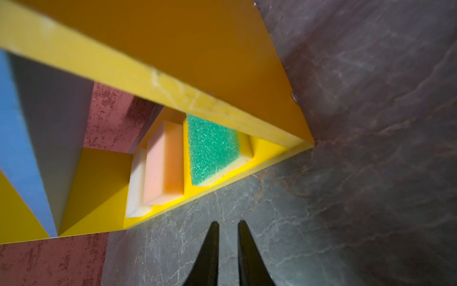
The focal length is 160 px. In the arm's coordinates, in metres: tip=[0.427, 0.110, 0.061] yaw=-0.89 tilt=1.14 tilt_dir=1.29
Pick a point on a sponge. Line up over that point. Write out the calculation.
Sponge: pixel (219, 146)
Spot straight below the gripper: (271, 225)
Offset right in the picture ~ -0.019 m
Offset up in the picture ~ 0.057 m
Picture right, in the arm's axes = (cos(yaw), sin(yaw)) = (cos(-0.89), sin(-0.89)) = (0.629, -0.777)
Picture up, in the arm's axes = (-sin(yaw), cos(yaw)) = (0.777, 0.629)
Move = offset right * picture right + offset up * picture up = -0.019 * (0.629, -0.777) + 0.057 * (0.777, 0.629) = (0.032, 0.051) m
Target = tip + move = (0.427, 0.110) + (0.032, 0.051) = (0.459, 0.161) m
Distance to move = sqrt(0.032**2 + 0.051**2) = 0.060 m
Lined up before moving (within 0.02 m)? 0.060 >= 0.02, so no
